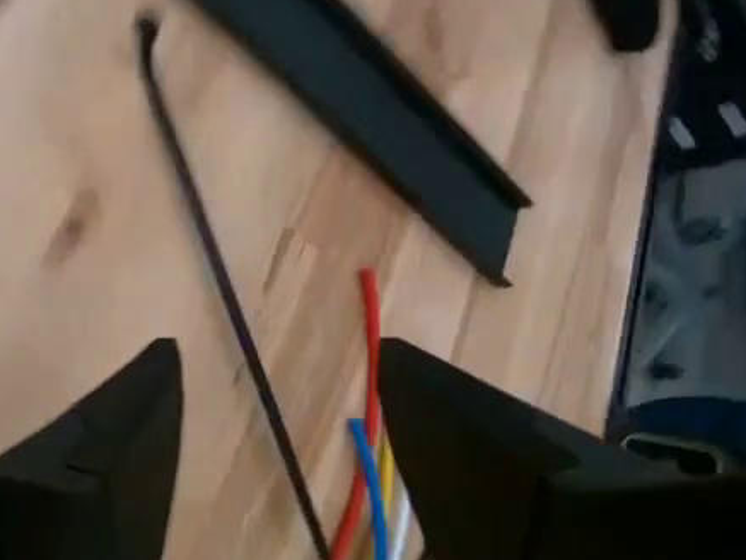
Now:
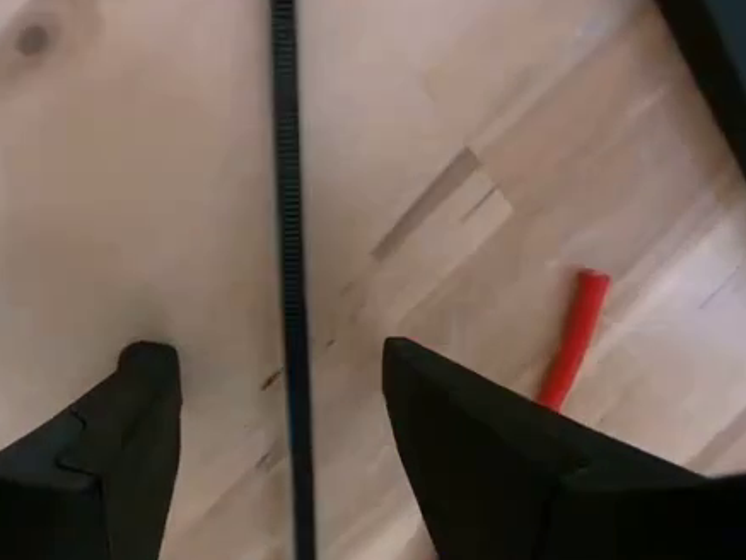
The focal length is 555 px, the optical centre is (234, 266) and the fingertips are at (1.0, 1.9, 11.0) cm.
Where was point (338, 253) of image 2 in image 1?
[249, 295]
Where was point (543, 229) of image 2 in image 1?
[333, 255]
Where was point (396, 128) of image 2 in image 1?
[251, 226]
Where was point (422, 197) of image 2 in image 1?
[275, 256]
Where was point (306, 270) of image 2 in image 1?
[239, 304]
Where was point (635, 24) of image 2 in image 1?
[333, 150]
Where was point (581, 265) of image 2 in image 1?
[358, 267]
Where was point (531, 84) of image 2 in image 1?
[302, 190]
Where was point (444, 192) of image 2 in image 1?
[284, 250]
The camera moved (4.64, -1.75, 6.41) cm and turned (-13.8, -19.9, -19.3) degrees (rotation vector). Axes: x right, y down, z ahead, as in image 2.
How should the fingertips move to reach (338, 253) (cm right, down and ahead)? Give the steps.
Same point in image 1: (249, 295)
Lens distortion: small
Corrected for the turn = (249, 295) rotated by (13.8, 19.9, 19.3) degrees = (463, 197)
Parallax in x = 463 - 338 = 125 px
Pixels from centre = 463 - 234 = 229 px
Depth = (focal length * move right - pixels from centre * move ahead) / parallax = (555 * 4.64 - 229 * 6.41) / 125 = (2575.2 - 1467.89) / 125 = 1107.31 / 125 = 8.9 cm
Right of the camera = (x - centre x) * depth / focal length = (338 - 234) * 8.9 / 555 = 1.7 cm
Down from the camera = (y - centre y) * depth / focal length = (253 - 266) * 8.9 / 555 = -0.2 cm
Offset = (right, down, depth) - fingertips = (1.7, -0.2, 8.9) - (1.0, 1.9, 11.0) = (0.7, -2.1, -2.1) cm
Between the fingers? no
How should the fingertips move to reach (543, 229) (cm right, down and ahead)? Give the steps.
Same point in image 1: (333, 255)
Lens distortion: small
Corrected for the turn = (333, 255) rotated by (13.8, 19.9, 19.3) degrees = (580, 184)
Parallax in y = 184 - 229 = -45 px
Pixels from centre = 184 - 266 = -82 px
Depth = (focal length * move down - pixels from centre * move ahead) / parallax = (555 * (-1.75) - (-82) * 6.41) / (-45) = (-971.25 - (-525.62)) / (-45) = -445.63 / (-45) = 9.9 cm
Right of the camera = (x - centre x) * depth / focal length = (543 - 234) * 9.9 / 555 = 5.5 cm
Down from the camera = (y - centre y) * depth / focal length = (229 - 266) * 9.9 / 555 = -0.7 cm
Offset = (right, down, depth) - fingertips = (5.5, -0.7, 9.9) - (1.0, 1.9, 11.0) = (4.5, -2.6, -1.1) cm
Between the fingers? no
